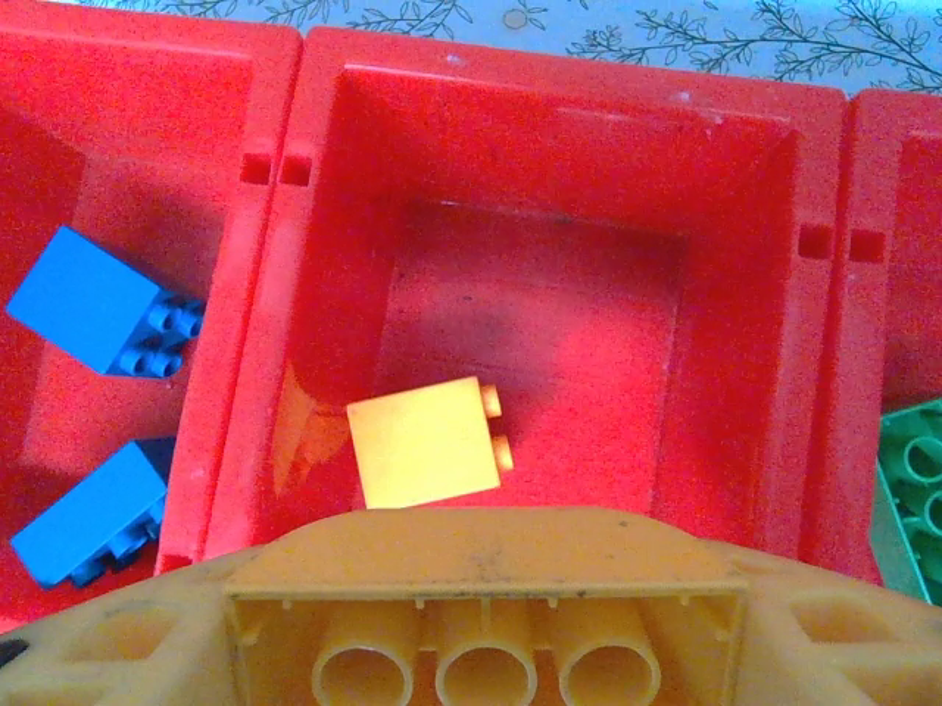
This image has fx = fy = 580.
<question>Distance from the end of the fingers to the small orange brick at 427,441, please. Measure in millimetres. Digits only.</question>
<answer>70</answer>
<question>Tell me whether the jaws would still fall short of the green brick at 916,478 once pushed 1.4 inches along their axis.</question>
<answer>Yes.</answer>
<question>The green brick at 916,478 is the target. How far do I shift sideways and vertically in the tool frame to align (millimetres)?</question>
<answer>126 to the right, 30 down</answer>
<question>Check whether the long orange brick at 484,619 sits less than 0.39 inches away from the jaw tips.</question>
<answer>No.</answer>
